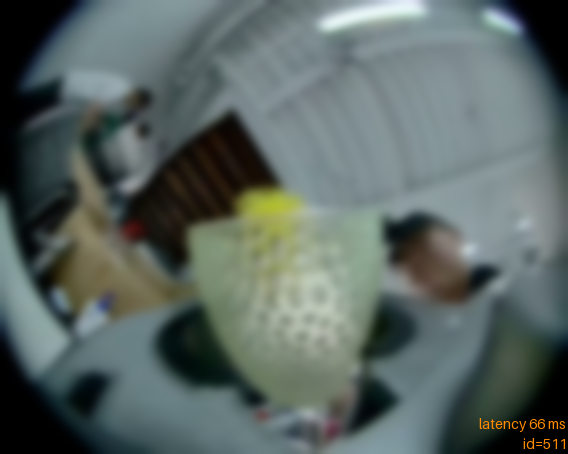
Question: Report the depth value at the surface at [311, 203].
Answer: 1.76 m.

